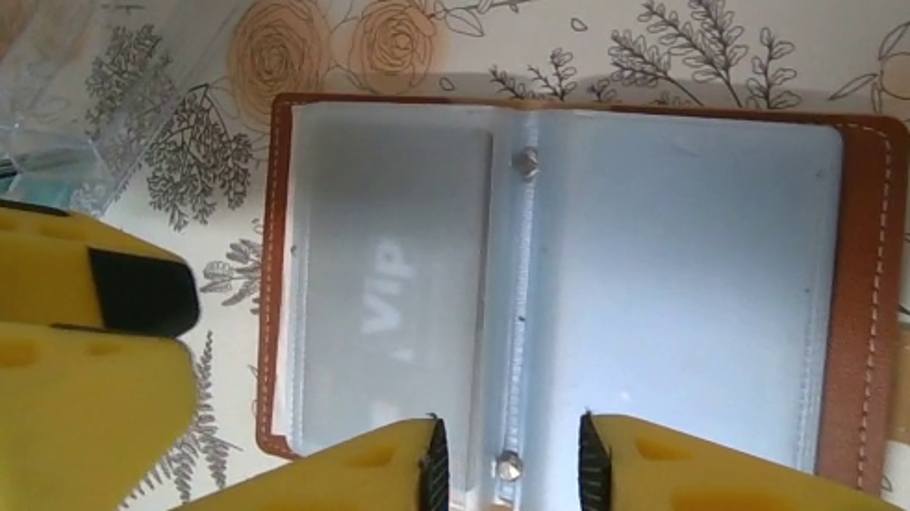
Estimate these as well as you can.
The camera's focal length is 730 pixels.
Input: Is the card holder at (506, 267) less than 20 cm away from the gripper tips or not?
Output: yes
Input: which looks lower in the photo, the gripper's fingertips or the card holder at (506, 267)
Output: the gripper's fingertips
